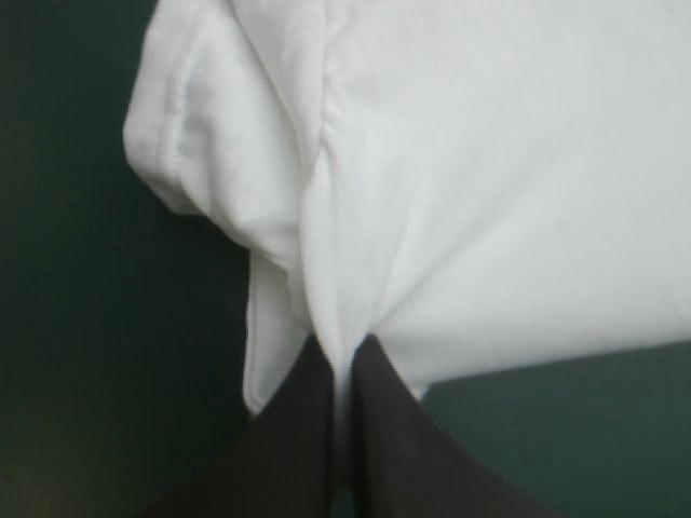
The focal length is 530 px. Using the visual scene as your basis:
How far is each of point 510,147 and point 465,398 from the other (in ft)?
0.29

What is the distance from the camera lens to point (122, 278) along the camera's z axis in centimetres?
18.9

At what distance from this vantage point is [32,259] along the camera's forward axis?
0.19 metres

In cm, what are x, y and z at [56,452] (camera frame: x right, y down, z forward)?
(-9.2, 7.1, 17.4)

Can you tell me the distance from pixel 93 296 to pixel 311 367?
0.12 metres

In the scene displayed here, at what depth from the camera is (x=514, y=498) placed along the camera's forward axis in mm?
62

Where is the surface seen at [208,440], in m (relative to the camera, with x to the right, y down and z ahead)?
(-0.044, 0.070, 0.180)

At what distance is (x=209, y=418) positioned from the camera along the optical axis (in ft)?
0.60

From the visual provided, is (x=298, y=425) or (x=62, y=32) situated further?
(x=62, y=32)

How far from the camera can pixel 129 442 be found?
0.580 feet

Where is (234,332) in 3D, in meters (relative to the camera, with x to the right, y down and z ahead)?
(-0.037, 0.035, 0.188)

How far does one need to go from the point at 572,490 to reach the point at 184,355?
14.1 cm

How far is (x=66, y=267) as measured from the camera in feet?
0.62

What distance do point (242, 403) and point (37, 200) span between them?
103 millimetres

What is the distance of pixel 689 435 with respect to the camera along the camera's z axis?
7.57 inches

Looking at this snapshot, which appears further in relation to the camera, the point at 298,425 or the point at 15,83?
the point at 15,83

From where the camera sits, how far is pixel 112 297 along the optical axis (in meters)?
0.19

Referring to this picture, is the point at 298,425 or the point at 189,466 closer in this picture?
the point at 298,425

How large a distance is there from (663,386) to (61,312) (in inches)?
8.44

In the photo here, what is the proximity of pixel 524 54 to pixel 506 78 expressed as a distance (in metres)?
0.01

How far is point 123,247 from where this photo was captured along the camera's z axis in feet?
0.63
